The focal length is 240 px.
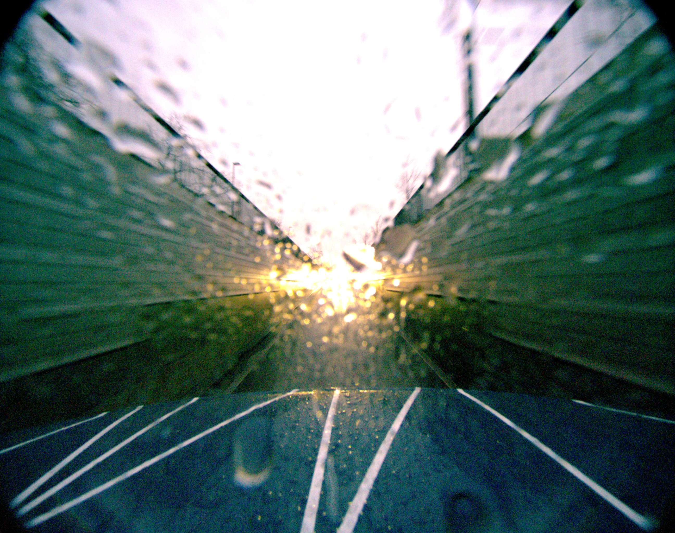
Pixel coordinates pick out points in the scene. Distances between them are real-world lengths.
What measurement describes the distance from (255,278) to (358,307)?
13.7 feet

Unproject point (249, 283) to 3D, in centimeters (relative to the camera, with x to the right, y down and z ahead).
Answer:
(-272, 45, 719)

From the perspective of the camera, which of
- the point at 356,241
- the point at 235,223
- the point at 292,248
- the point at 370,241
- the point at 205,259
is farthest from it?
the point at 356,241

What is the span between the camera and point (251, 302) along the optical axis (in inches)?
284

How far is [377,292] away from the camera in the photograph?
13104mm

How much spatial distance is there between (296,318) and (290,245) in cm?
707

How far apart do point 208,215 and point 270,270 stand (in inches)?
179

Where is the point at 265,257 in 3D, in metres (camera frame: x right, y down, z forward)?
(-2.71, -0.42, 8.73)

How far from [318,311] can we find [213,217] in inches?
203

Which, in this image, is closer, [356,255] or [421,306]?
[421,306]

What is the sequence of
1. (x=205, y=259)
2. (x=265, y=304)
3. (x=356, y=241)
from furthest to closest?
(x=356, y=241), (x=265, y=304), (x=205, y=259)

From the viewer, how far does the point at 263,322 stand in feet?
24.0

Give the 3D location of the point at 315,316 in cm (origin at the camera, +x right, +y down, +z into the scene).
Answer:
(-80, 163, 826)

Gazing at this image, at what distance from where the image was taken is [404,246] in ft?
25.0

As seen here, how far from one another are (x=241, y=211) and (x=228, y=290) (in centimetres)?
264

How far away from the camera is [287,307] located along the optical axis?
1004 cm

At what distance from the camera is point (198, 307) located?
4752mm

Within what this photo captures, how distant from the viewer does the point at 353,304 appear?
10655 millimetres

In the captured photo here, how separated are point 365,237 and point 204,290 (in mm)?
29345

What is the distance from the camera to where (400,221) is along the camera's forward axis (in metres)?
8.98

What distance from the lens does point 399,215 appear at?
882 centimetres

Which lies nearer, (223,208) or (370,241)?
(223,208)

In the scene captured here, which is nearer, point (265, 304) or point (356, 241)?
point (265, 304)
